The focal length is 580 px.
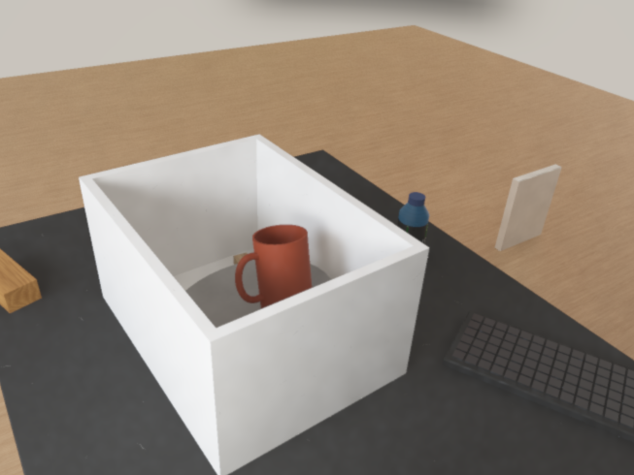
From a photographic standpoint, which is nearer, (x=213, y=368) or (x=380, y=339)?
(x=213, y=368)

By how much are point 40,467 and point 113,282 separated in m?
0.27

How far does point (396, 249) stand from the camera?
2.437ft

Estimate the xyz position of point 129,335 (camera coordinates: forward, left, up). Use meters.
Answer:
(0.864, 0.281, -0.148)

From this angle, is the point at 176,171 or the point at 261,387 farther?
the point at 176,171

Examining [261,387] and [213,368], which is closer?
[213,368]

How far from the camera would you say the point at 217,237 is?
1.01m

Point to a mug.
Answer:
[278,265]

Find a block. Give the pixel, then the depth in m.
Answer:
(5,279), 0.908 m

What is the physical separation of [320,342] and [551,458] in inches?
13.13

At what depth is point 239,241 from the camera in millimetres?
1045

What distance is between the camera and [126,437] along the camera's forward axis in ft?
2.36

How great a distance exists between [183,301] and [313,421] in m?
0.26

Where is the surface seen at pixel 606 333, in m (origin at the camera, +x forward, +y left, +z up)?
(2.335, -1.167, -0.390)

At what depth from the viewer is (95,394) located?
30.52 inches

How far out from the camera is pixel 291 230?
32.50 inches

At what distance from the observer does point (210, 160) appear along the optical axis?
924 mm

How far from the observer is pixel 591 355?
862mm

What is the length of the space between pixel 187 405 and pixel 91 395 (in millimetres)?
161
